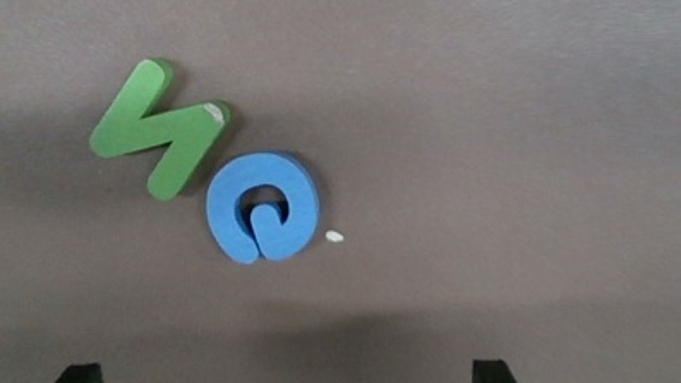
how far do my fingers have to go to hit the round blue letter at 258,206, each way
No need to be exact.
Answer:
left: 1 cm, then up: 4 cm, then forward: 3 cm
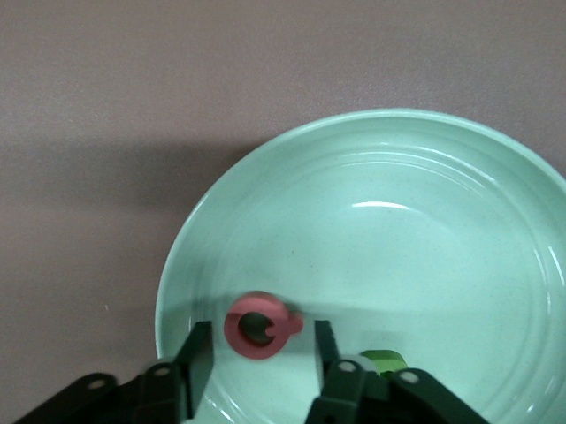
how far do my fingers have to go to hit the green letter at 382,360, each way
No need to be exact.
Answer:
right: 6 cm, then down: 1 cm, then back: 0 cm
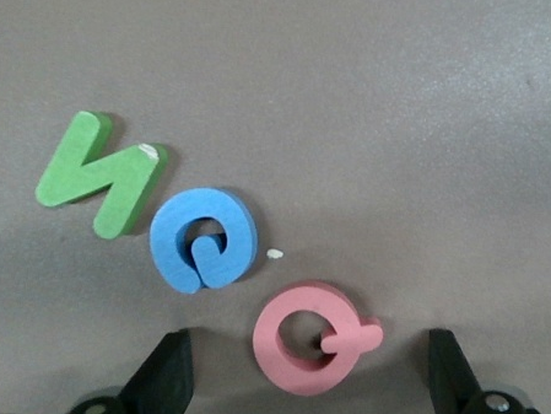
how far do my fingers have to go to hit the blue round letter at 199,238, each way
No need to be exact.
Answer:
left: 3 cm, then up: 4 cm, then back: 2 cm
